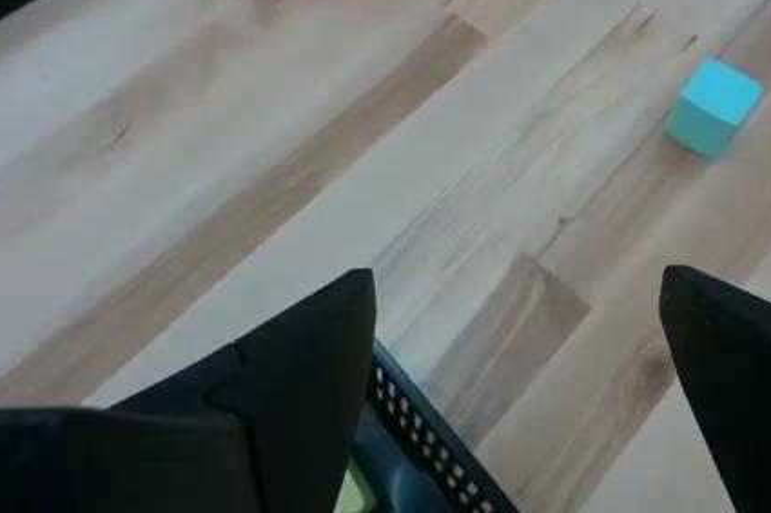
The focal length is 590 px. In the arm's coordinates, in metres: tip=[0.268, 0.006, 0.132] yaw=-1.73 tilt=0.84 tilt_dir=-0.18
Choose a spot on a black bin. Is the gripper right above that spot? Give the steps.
Black bin: at (414, 423)
Spot straight below the gripper: (483, 410)
Gap right in the image ≈ -0.026 m
Gap up in the image ≈ -0.009 m
Image right, in the arm's axes = (cos(yaw), sin(yaw)) = (cos(-1.73), sin(-1.73)) = (-0.159, -0.987)
Image up, in the arm's axes = (-sin(yaw), cos(yaw)) = (0.987, -0.159)
Move = gap right × image right + gap up × image up = -0.026 × (-0.159, -0.987) + (-0.009) × (0.987, -0.159) = (-0.005, 0.027) m
Target = tip + move = (0.268, 0.006) + (-0.005, 0.027) = (0.263, 0.033) m
Length of the move = √((-0.005)² + 0.027²) = 0.027 m
Lined up (within 0.02 m)? 0.027 ≥ 0.02, so no
